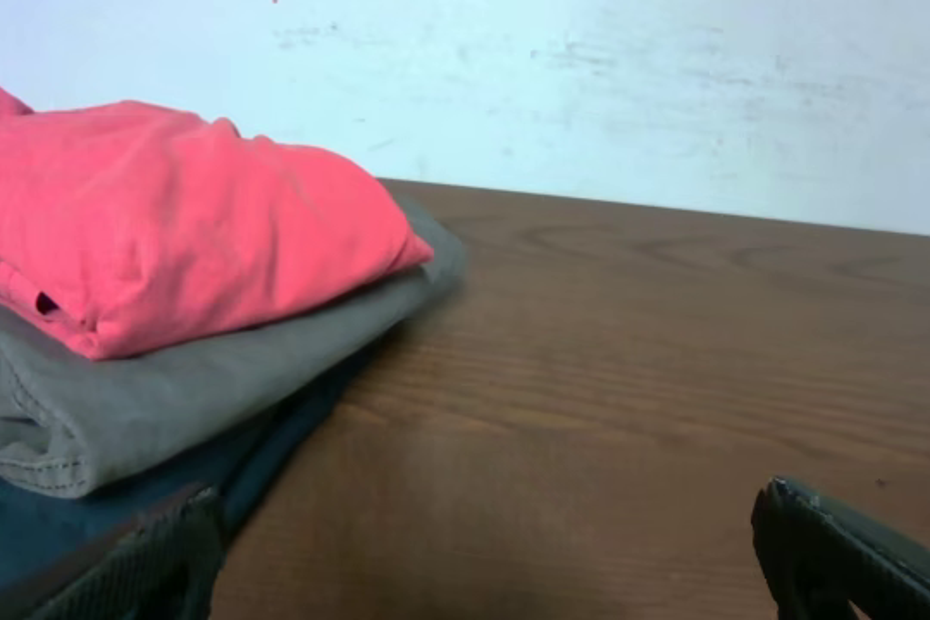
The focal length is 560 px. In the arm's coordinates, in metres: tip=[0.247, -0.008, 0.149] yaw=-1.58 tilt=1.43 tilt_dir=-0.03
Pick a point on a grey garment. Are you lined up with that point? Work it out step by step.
Grey garment: at (69, 421)
Going straight down, the gripper lands: below the picture
Gap right in the picture ≈ -0.120 m
Gap up in the picture ≈ 0.059 m
Picture right, in the arm's axes = (cos(yaw), sin(yaw)) = (cos(-1.58), sin(-1.58)) = (-0.009, -1.000)
Picture up, in the arm's axes = (-sin(yaw), cos(yaw)) = (1.000, -0.009)
Move = gap right × picture right + gap up × picture up = -0.120 × (-0.009, -1.000) + 0.059 × (1.000, -0.009) = (0.060, 0.119) m
Goal = tip + move = (0.247, -0.008) + (0.060, 0.119) = (0.307, 0.111) m
Distance to move = √(0.060² + 0.119²) = 0.133 m
Lined up (within 0.02 m)? 0.133 ≥ 0.02, so no
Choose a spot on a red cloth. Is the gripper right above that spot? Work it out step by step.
Red cloth: at (154, 231)
Going straight down, the gripper lands: below the picture
Gap right in the picture ≈ -0.121 m
Gap up in the picture ≈ 0.125 m
Picture right, in the arm's axes = (cos(yaw), sin(yaw)) = (cos(-1.58), sin(-1.58)) = (-0.009, -1.000)
Picture up, in the arm's axes = (-sin(yaw), cos(yaw)) = (1.000, -0.009)
Move = gap right × picture right + gap up × picture up = -0.121 × (-0.009, -1.000) + 0.125 × (1.000, -0.009) = (0.126, 0.120) m
Goal = tip + move = (0.247, -0.008) + (0.126, 0.120) = (0.373, 0.112) m
Distance to move = √(0.126² + 0.120²) = 0.174 m
Lined up (within 0.02 m)? 0.174 ≥ 0.02, so no
